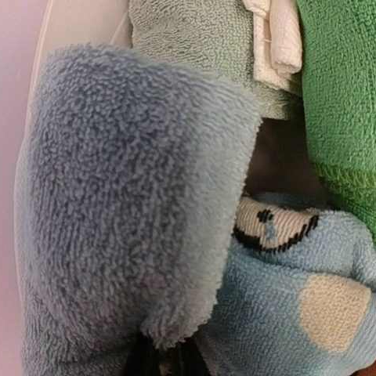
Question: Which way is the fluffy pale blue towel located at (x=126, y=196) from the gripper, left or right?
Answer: left

